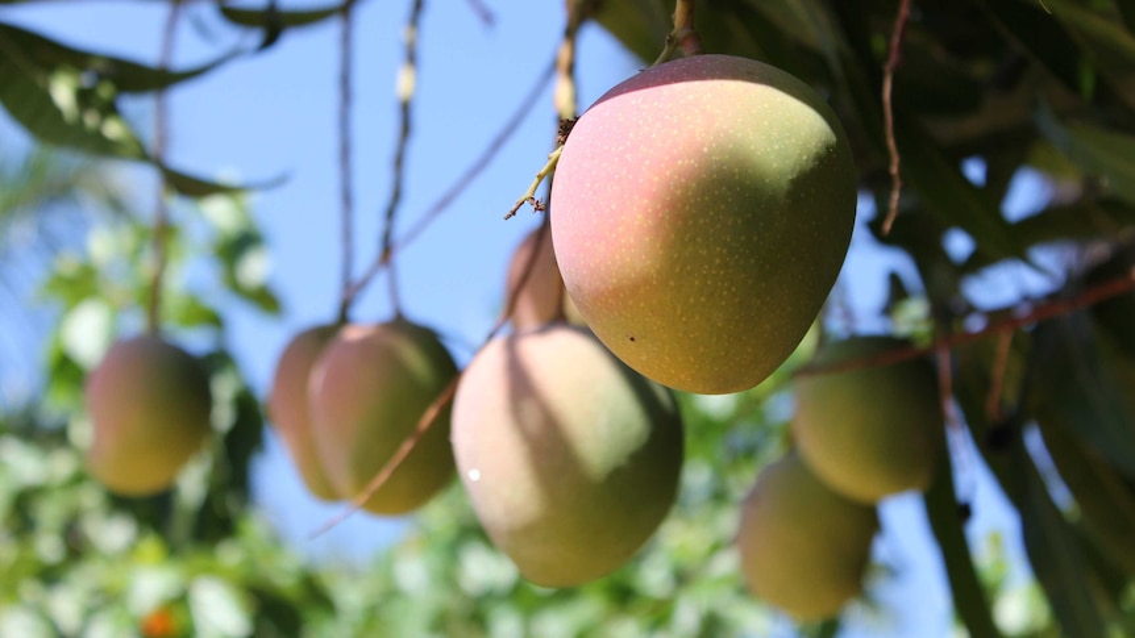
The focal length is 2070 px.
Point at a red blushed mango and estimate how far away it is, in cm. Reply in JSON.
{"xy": [705, 219], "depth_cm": 62.7}
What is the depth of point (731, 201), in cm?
62.8
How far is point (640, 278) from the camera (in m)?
0.635
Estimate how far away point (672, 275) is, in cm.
63.1
